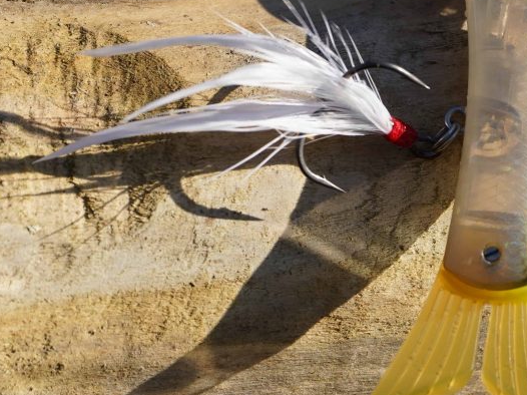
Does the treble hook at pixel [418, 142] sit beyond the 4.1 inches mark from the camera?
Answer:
Yes.
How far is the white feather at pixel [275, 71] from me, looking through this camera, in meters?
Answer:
0.253
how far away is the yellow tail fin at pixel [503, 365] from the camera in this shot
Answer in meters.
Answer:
0.240
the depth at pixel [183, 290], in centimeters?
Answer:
24.9
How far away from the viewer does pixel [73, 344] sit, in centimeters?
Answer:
24.7
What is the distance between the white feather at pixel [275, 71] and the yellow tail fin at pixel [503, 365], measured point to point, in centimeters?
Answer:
6.7
